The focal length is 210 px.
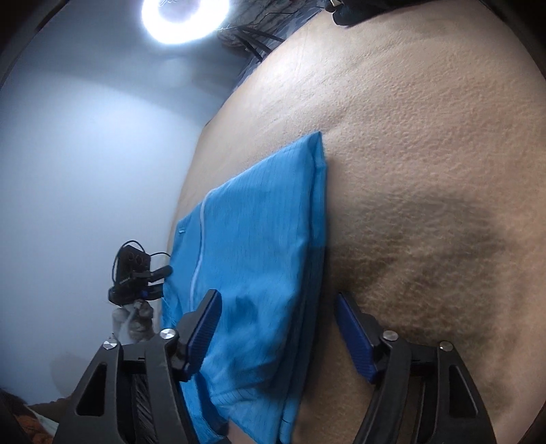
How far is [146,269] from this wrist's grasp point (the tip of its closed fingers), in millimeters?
295

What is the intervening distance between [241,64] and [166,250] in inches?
41.12

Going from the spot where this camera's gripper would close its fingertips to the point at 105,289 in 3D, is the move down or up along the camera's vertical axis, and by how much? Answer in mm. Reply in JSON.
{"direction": "down", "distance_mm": 114}

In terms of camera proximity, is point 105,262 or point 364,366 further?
point 105,262

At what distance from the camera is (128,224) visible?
50.7cm

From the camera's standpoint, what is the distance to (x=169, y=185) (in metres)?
0.605

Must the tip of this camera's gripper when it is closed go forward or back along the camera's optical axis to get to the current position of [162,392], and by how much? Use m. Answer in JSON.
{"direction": "back", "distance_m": 0.089}

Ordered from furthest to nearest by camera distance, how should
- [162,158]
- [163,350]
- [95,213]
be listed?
1. [162,158]
2. [95,213]
3. [163,350]

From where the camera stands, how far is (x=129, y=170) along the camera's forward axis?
0.521 meters

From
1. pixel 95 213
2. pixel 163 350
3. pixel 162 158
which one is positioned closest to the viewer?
pixel 163 350

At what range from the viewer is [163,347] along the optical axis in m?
0.060

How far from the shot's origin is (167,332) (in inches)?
2.82

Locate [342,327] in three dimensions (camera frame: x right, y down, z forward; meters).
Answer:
(0.036, 0.047, 0.097)

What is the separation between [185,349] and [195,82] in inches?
39.07

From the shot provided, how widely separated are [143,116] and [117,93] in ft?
0.561

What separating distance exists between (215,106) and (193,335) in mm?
910

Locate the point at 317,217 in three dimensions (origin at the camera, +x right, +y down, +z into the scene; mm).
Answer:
(30, -12, 137)

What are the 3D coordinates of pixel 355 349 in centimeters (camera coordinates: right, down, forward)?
(3.6, 5.0, 7.6)

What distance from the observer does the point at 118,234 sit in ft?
1.582

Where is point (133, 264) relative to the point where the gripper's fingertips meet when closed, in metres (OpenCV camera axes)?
(-0.244, 0.015, 0.179)

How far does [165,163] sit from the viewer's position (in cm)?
60.0

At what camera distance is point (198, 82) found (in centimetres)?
70.4

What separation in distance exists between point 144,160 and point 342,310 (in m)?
0.697

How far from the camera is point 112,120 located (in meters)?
0.478

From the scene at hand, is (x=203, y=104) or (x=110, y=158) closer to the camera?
(x=110, y=158)

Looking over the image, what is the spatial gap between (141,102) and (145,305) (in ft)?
2.321

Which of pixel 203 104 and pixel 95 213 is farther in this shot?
pixel 203 104
